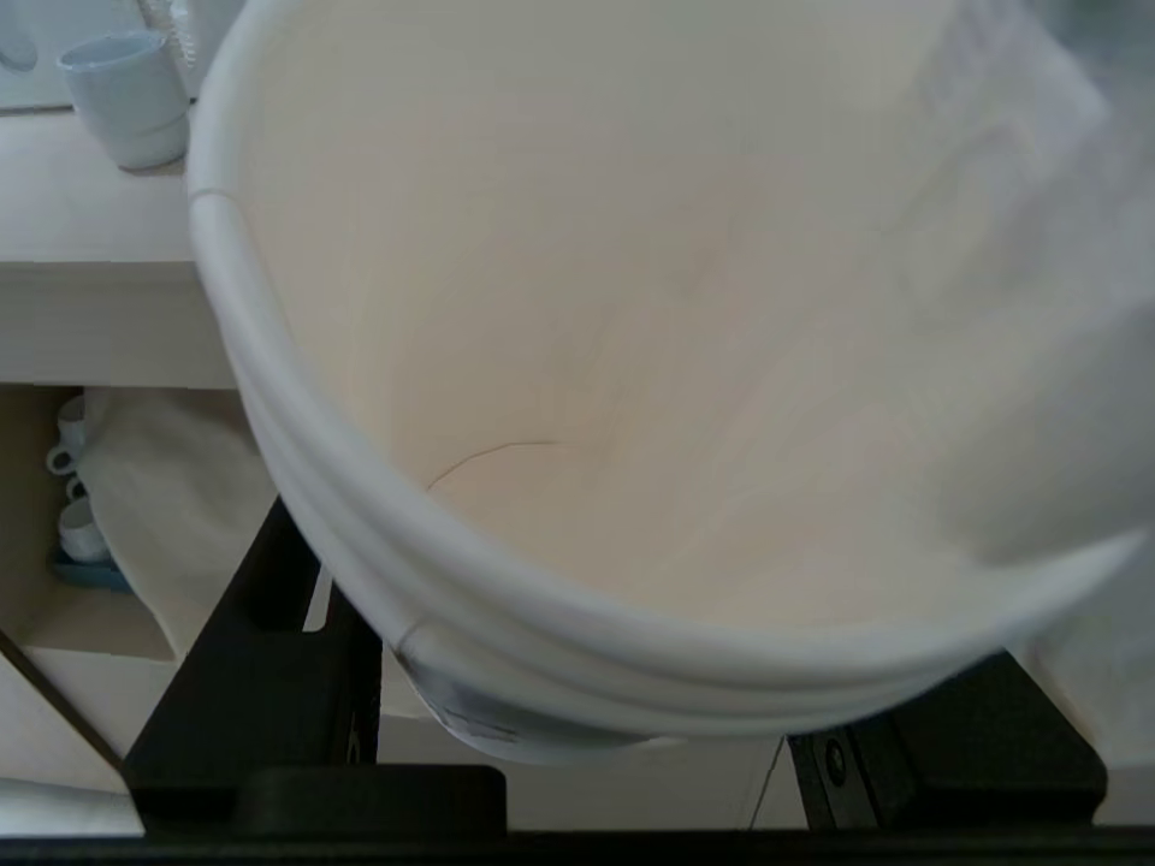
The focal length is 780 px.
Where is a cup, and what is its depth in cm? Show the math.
Pixel: (118, 67)
Edge pixels: (80, 118), (182, 81)
Apparent span = √((182 - 80)² + (118 - 81)²) = 109 px
Real span ≈ 7.4 cm
Depth = focal length · real span / apparent span = 780 · 7.4 / 109 = 53.0 cm
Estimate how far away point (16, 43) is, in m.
0.641
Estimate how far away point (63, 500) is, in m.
0.931
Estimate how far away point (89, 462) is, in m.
0.843
